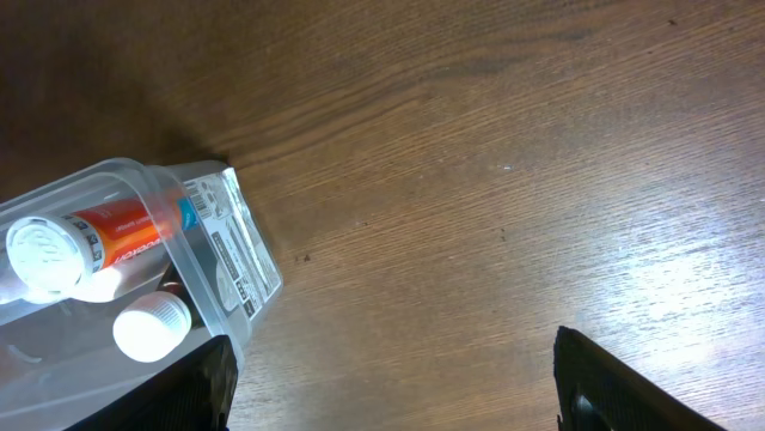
> How far from the tips of my gripper is the white cap seen at x=152, y=323 (inches)?
5.5
> What left/right and up/down correction puts the container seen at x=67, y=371 dead ahead of the jaws (inches)?
left: 11.5; down: 8.3
> Say the depth of the container. (Unit: inches)
14.1
